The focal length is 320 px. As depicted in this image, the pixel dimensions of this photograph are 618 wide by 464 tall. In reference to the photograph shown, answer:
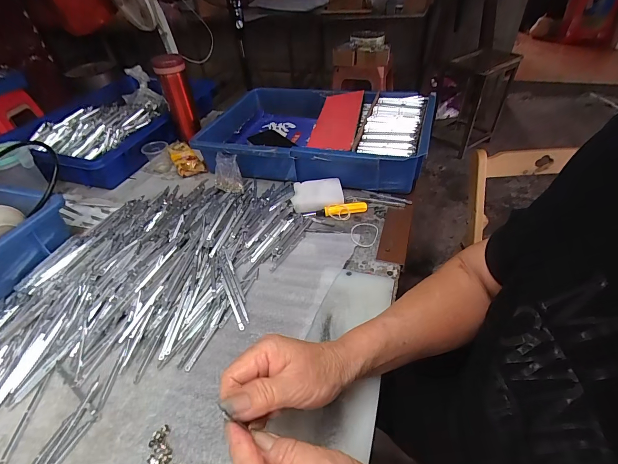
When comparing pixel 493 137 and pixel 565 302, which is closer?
pixel 565 302

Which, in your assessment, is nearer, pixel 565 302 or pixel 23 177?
pixel 565 302

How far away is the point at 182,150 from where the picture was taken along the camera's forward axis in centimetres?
66.9

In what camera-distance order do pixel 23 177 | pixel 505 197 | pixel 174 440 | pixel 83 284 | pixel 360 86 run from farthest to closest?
1. pixel 360 86
2. pixel 505 197
3. pixel 23 177
4. pixel 83 284
5. pixel 174 440

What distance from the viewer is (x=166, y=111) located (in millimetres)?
700

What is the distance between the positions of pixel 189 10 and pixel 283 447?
6.879 ft

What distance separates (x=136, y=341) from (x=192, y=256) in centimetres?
12.4

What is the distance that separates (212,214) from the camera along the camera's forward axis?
0.503 metres

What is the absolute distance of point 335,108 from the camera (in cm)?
66.1

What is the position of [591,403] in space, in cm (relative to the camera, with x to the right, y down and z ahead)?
(17.1, 10.4, 19.6)

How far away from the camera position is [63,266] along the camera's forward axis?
0.453 metres

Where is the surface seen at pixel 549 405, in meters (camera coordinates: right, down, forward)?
(0.160, 0.115, 0.215)

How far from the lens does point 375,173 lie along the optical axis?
20.55 inches

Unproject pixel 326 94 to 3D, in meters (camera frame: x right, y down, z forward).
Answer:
(0.038, -0.298, 0.704)

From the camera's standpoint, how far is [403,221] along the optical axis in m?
0.497

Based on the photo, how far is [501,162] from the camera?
75.6cm

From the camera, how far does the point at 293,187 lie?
1.897 feet

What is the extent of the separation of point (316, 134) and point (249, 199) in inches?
7.17

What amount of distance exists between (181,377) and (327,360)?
0.613ft

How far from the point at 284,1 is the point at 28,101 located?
51.71 inches

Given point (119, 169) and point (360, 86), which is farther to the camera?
point (360, 86)

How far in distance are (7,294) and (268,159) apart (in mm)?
421

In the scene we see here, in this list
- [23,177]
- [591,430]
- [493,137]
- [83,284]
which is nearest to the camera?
[591,430]
